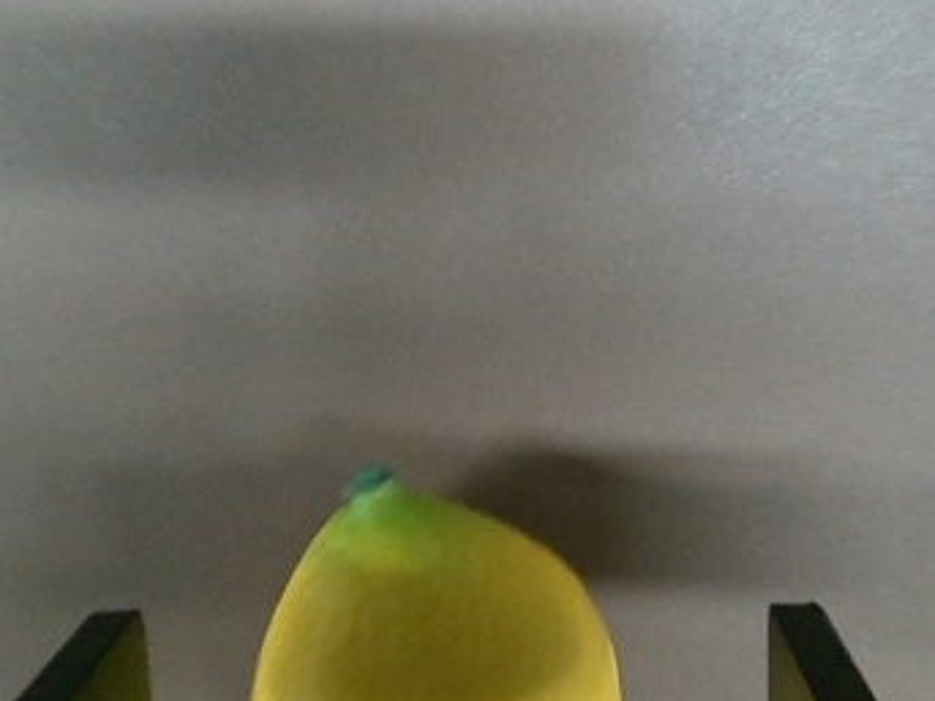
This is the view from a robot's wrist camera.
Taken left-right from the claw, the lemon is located 0.3 cm left.
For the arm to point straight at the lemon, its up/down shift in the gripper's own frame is 0.5 cm down.
